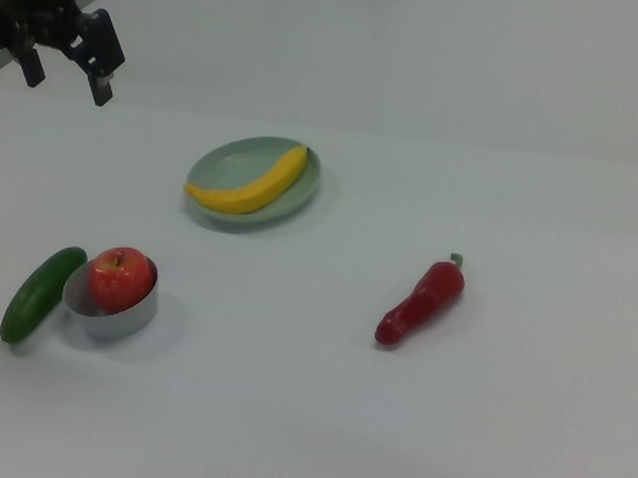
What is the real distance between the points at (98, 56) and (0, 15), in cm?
12.4
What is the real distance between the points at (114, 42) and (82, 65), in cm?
4.1
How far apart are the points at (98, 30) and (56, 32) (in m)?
0.05
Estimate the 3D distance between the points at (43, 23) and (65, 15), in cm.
3.3
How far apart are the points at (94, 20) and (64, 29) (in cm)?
3.8
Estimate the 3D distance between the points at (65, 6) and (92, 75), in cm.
7.3
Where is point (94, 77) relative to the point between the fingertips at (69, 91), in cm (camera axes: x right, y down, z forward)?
3.4, -1.0, -4.9
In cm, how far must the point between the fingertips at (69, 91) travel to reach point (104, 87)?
6.1
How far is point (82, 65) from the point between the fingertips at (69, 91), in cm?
6.7
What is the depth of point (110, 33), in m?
0.84
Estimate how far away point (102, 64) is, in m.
0.84
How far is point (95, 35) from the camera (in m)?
0.82
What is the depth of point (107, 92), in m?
0.88
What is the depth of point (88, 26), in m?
0.81
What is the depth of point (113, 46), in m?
0.85
